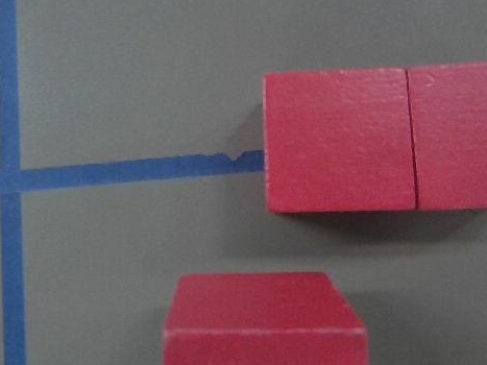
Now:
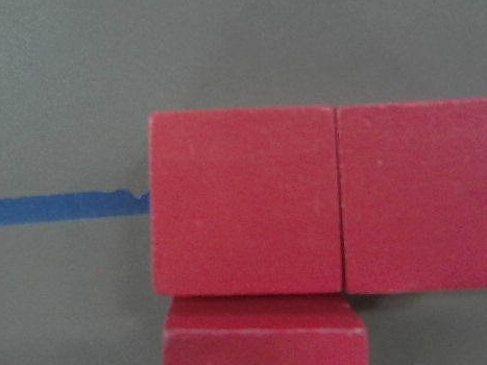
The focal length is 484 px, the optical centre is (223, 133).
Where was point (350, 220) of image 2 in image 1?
[421, 153]
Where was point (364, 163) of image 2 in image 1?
[430, 109]
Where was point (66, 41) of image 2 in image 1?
[175, 36]
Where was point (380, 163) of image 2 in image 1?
[442, 109]
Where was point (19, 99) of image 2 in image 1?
[137, 82]
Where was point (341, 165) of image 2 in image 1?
[412, 111]
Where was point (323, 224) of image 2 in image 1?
[400, 156]
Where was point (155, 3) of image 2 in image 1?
[247, 6]
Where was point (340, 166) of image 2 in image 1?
[411, 111]
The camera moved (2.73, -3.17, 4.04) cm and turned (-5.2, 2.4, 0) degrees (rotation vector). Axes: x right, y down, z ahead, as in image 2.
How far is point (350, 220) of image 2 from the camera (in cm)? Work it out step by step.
Same point in image 1: (421, 153)
Lens distortion: small
Corrected for the turn = (421, 153) rotated by (5.2, -2.4, 0) degrees = (398, 109)
Disparity in y = 109 - 220 = -111 px
Pixels from centre = 109 - 133 = -24 px
Depth = (focal length * move down - pixels from centre * move ahead) / disparity = (484 * (-3.17) - (-24) * 4.04) / (-111) = (-1534.28 - (-96.96)) / (-111) = -1437.32 / (-111) = 12.9 cm
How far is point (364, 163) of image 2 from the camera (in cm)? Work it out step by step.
Same point in image 1: (430, 109)
Lens distortion: small
Corrected for the turn = (430, 109) rotated by (5.2, -2.4, 0) degrees = (408, 65)
Disparity in y = 65 - 163 = -98 px
Pixels from centre = 65 - 133 = -68 px
Depth = (focal length * move down - pixels from centre * move ahead) / disparity = (484 * (-3.17) - (-68) * 4.04) / (-98) = (-1534.28 - (-274.72)) / (-98) = -1259.56 / (-98) = 12.9 cm
